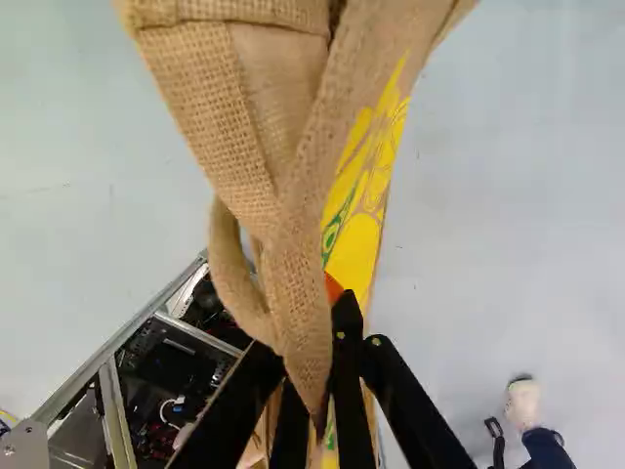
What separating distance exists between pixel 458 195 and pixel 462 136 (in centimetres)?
15.1

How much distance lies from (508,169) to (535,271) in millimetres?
361

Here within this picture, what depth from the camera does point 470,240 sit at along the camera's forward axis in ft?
2.276

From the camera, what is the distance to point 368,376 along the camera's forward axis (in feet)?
0.412

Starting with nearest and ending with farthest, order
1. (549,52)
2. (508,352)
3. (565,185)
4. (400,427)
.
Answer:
(400,427), (549,52), (565,185), (508,352)

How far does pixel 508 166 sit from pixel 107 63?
101.2cm

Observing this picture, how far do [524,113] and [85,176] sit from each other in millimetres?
1146

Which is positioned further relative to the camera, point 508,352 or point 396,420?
point 508,352

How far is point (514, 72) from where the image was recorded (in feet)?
1.738

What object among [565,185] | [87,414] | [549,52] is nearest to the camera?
[87,414]

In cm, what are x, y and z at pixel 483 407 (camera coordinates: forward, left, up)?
(100.2, -71.0, -71.7)

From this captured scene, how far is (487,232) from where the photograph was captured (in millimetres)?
683

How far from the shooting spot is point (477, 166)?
2.007ft

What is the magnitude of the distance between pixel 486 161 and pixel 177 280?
802 mm

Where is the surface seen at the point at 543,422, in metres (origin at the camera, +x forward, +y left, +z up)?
(1.047, -1.040, -0.837)

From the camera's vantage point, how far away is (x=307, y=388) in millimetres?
103

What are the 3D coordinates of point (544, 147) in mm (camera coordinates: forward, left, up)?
(593, -579, 249)

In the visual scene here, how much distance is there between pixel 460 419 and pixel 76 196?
1.646m

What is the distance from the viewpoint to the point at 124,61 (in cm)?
52.1

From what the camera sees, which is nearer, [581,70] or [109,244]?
[581,70]

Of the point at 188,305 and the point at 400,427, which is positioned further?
the point at 188,305

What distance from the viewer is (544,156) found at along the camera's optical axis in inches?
23.72

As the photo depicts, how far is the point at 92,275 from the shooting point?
29.01 inches
